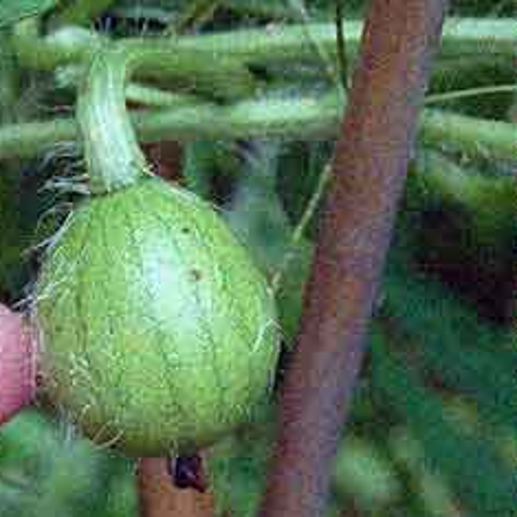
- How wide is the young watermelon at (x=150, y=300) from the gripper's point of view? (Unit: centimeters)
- 2.4 centimeters
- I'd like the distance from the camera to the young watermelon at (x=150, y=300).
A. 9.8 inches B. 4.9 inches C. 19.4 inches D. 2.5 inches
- A
